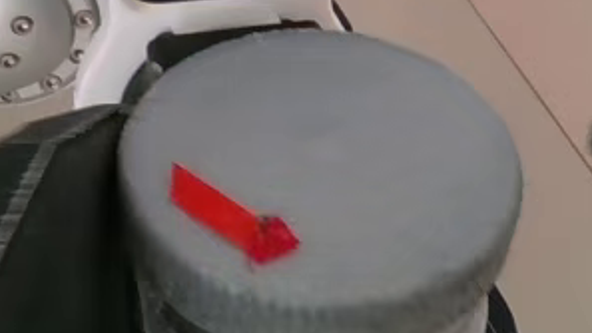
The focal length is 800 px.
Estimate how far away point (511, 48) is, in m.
0.528
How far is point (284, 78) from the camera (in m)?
0.104
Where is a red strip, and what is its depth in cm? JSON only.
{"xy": [264, 238], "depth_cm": 8.0}
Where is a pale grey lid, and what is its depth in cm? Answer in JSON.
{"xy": [347, 136], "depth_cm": 9.4}
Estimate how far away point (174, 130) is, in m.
0.095
